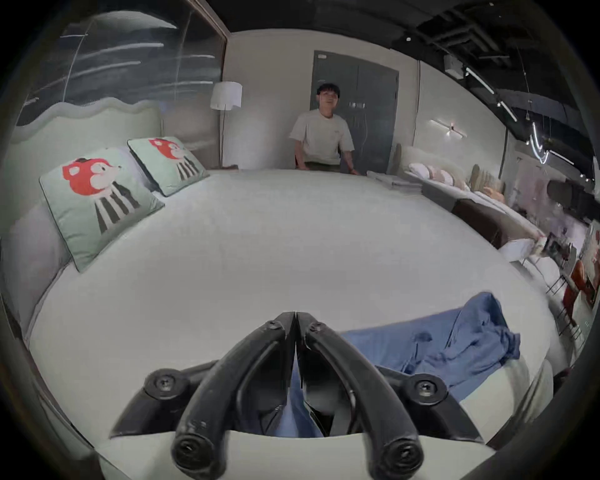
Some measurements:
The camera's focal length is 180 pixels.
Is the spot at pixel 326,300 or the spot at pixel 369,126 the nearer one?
the spot at pixel 326,300
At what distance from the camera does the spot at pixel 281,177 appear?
approximately 3 feet
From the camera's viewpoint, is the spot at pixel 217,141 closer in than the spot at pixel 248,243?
no
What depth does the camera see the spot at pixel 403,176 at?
approximately 8 feet
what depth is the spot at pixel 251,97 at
approximately 6 feet
